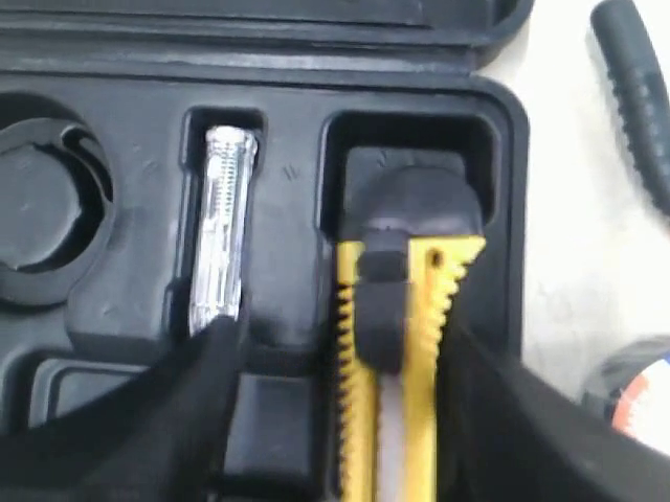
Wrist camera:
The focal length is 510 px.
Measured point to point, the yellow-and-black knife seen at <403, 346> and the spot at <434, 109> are 6.4cm apart.
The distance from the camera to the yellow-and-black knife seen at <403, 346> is 11.7cm.
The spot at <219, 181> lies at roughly 14.2cm from the camera.
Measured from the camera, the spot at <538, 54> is 16.4cm away.
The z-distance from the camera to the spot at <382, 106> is 14.0cm.
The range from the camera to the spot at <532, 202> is 15.8cm.
